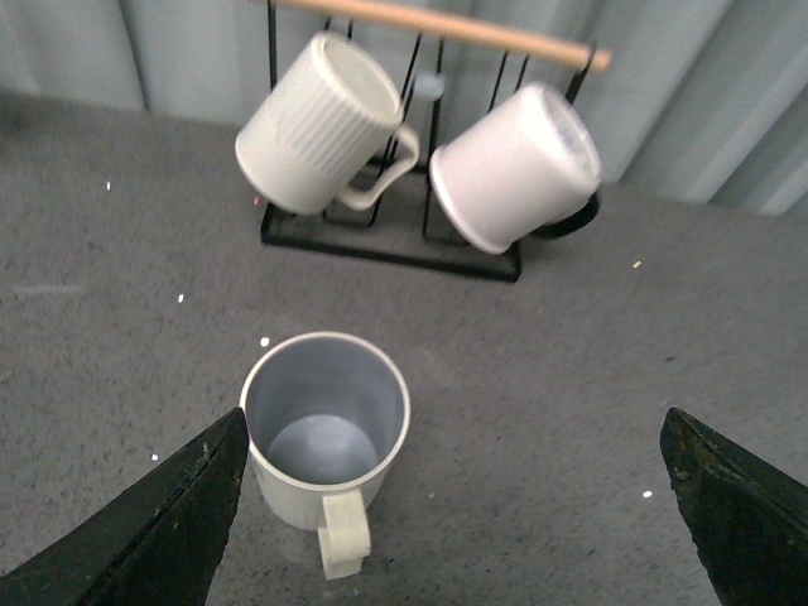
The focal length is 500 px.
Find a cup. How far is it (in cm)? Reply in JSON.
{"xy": [326, 397], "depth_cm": 32.2}
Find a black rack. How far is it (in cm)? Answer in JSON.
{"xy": [332, 234], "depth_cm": 43.2}
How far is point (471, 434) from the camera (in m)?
0.346
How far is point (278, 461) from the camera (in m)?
0.312
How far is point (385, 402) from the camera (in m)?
0.281
